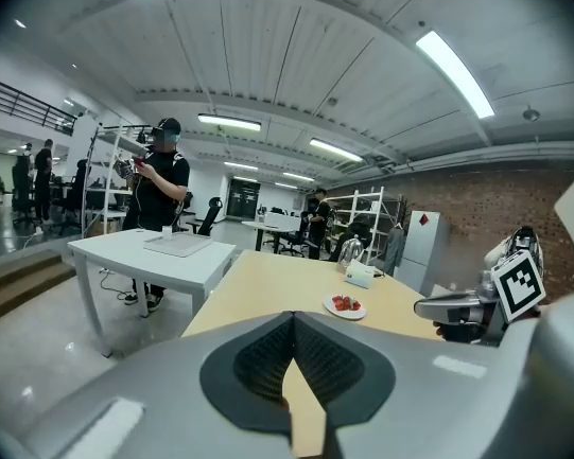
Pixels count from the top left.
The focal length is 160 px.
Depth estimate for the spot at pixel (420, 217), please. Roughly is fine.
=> Approximately 2.2 m.
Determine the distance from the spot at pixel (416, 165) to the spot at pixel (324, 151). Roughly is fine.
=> Approximately 2.3 m.
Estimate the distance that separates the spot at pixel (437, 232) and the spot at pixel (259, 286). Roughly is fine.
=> Approximately 2.8 m.
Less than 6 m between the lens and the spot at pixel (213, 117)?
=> Yes.
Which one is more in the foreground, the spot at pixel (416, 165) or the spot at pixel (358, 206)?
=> The spot at pixel (416, 165).
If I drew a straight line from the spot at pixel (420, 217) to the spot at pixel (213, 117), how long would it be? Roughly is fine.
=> Approximately 3.9 m.
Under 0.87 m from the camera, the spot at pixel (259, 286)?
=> Yes.
